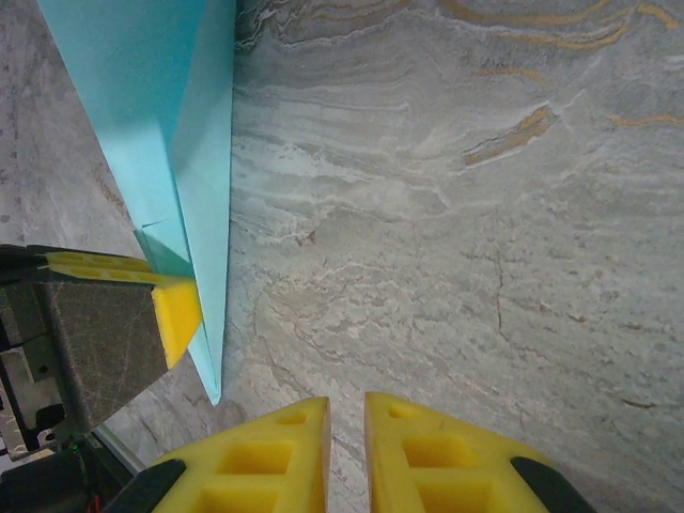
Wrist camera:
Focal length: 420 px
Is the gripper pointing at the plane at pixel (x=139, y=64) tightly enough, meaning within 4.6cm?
no

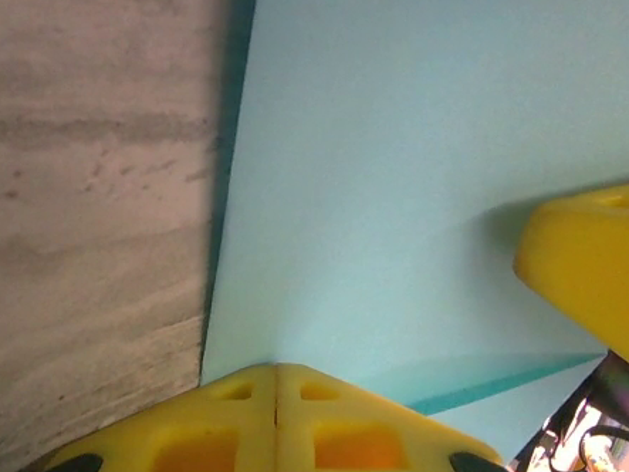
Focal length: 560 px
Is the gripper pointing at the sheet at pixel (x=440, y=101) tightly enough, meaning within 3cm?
no

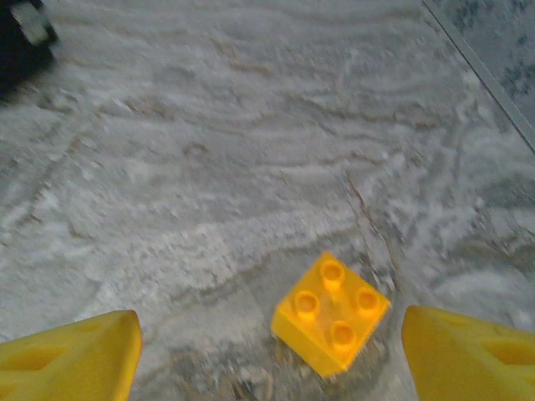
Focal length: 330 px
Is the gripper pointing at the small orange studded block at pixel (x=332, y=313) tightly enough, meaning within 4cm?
yes

